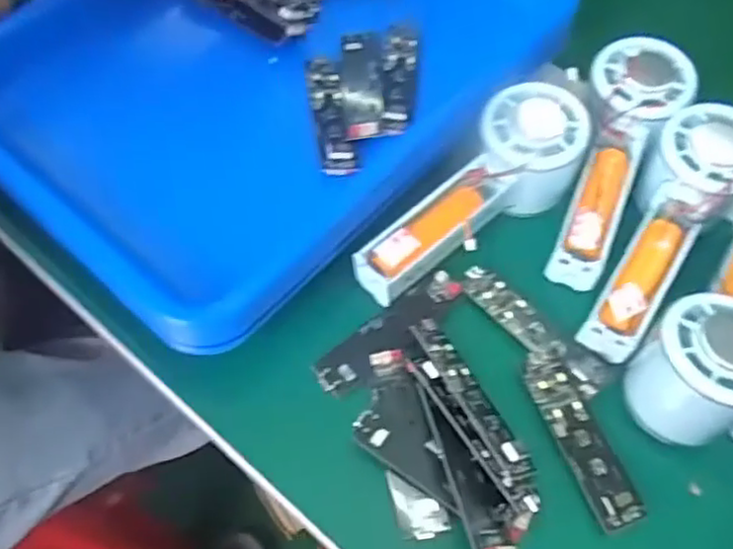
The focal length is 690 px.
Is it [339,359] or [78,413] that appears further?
[78,413]

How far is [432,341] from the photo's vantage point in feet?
1.178

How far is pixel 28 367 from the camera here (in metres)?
0.517

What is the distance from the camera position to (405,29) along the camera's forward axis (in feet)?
1.454

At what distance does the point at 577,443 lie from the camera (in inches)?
13.39

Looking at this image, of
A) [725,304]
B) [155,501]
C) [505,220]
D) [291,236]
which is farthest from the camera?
[155,501]

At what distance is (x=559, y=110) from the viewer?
380mm

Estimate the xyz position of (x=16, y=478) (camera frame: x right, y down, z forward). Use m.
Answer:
(-0.257, 0.150, 0.504)

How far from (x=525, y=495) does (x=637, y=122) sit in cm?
22.0

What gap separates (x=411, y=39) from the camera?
43.9cm

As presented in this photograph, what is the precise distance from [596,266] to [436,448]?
0.429ft

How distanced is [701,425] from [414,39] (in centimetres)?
28.1

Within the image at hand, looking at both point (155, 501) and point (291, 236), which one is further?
point (155, 501)

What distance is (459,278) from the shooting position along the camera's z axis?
38.8 cm

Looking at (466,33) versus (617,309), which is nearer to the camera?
(617,309)

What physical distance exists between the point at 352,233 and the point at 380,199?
26mm

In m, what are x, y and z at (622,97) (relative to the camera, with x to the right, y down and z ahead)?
(0.147, -0.102, 0.394)

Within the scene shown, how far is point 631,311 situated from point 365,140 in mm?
172

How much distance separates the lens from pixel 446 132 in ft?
1.312

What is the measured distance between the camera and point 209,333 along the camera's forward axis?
33.2cm

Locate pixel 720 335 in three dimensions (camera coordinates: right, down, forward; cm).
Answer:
(16.3, 2.8, 31.5)

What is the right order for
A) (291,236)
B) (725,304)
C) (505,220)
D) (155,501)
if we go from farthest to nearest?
(155,501) > (505,220) > (291,236) > (725,304)

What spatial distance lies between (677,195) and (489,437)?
17.2 centimetres
